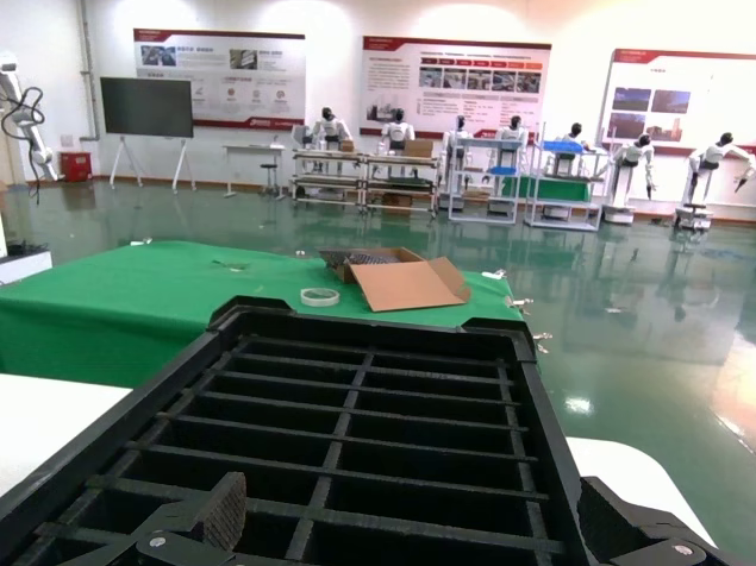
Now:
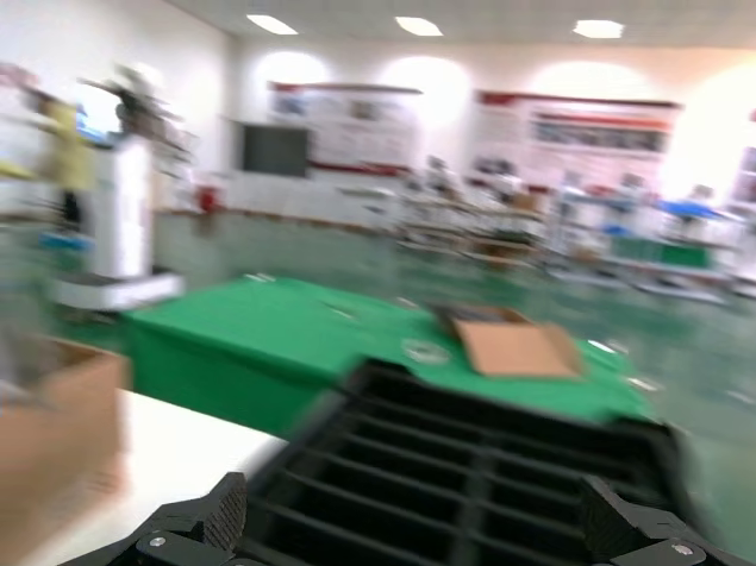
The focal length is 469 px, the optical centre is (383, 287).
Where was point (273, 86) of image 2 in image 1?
[138, 34]
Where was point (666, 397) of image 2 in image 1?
[553, 319]
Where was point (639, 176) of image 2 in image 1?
[522, 117]
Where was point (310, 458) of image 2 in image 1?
[178, 396]
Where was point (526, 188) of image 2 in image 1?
[418, 135]
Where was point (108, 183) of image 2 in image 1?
out of view
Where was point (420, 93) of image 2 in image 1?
[303, 38]
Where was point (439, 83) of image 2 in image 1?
[322, 28]
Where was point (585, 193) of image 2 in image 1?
[473, 136]
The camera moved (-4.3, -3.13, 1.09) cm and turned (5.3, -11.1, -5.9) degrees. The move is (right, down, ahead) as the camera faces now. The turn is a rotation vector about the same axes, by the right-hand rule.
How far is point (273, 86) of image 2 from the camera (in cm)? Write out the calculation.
Same point in image 1: (138, 34)
Lens distortion: small
Corrected for the turn = (138, 34) rotated by (-5.3, 11.1, 5.9) degrees = (273, 86)
Shift in x = 273 - 273 = 0 px, too small to triangulate
Depth by eye ≈ 769.1 cm
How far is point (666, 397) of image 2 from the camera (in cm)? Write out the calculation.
Same point in image 1: (553, 319)
Lens distortion: small
Corrected for the turn = (553, 319) rotated by (-5.3, 11.1, 5.9) degrees = (661, 393)
Shift in x = 661 - 666 = -5 px, too small to triangulate
Depth by eye ≈ 321.1 cm
